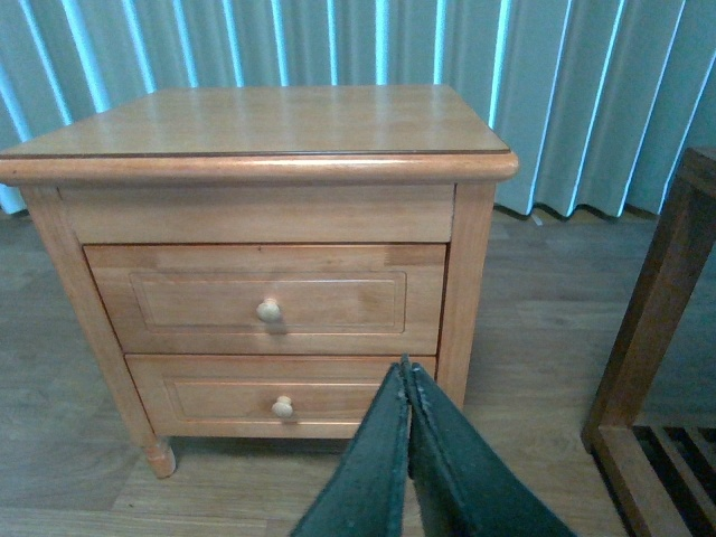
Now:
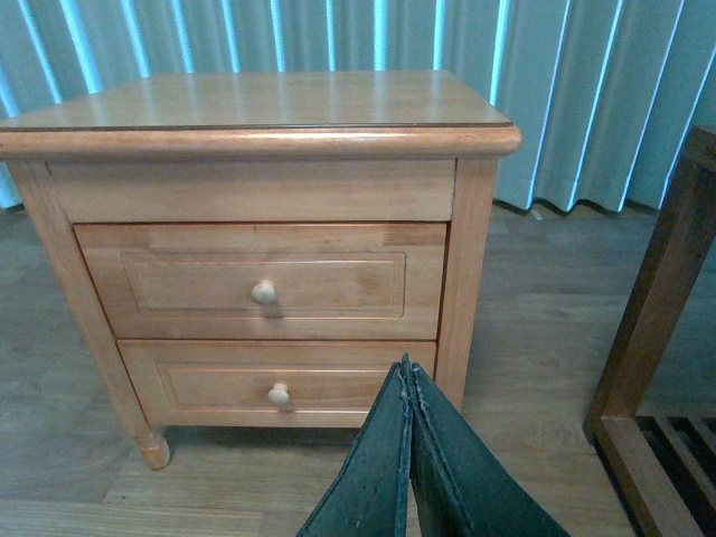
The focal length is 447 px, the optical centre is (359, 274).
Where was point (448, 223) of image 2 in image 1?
[447, 244]
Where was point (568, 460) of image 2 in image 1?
[567, 469]
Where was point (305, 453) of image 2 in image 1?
[309, 462]
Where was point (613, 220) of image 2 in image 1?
[613, 225]
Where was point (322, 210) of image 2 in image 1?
[325, 232]
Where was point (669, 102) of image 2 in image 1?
[668, 109]
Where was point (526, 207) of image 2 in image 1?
[526, 212]
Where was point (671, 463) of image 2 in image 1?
[667, 473]
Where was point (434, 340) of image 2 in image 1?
[434, 355]
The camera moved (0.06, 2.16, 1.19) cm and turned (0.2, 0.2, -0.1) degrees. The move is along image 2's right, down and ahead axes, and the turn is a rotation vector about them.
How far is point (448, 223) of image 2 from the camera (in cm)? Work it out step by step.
Match in image 1: (447, 244)
Lens distortion: small
With the camera's turn undone = (447, 244) rotated by (-0.2, -0.2, 0.1) degrees = (445, 246)
Disparity in y = 246 - 223 = 23 px
Pixels from centre = 246 - 274 = -28 px
Depth = (focal length * move down - pixels from centre * move ahead) / disparity = (447 * 2.16 - (-28) * 1.19) / 23 = (965.52 - (-33.32)) / 23 = 998.84 / 23 = 43.4 cm
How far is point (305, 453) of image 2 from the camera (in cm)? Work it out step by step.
Match in image 1: (309, 462)
Lens distortion: small
With the camera's turn undone = (309, 462) rotated by (-0.2, -0.2, 0.1) degrees = (307, 464)
Disparity in y = 464 - 453 = 11 px
Pixels from centre = 464 - 274 = 190 px
Depth = (focal length * move down - pixels from centre * move ahead) / disparity = (447 * 2.16 - 190 * 1.19) / 11 = (965.52 - 226.1) / 11 = 739.42 / 11 = 67.2 cm
